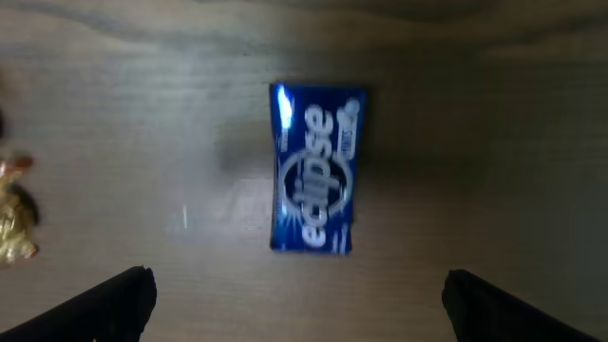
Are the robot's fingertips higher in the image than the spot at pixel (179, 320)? yes
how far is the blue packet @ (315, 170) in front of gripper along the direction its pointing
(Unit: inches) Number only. 1.6
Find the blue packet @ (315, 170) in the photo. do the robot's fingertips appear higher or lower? lower
